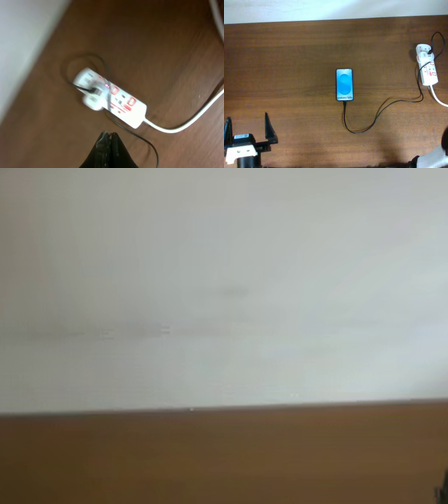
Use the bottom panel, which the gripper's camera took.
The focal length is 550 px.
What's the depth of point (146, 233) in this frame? about 0.691 meters
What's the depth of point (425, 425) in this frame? about 0.714 meters
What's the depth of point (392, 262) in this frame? about 0.686 meters
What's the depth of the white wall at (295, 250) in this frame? about 0.688 meters
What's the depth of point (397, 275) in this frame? about 0.693 meters
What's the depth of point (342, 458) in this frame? about 0.661 meters
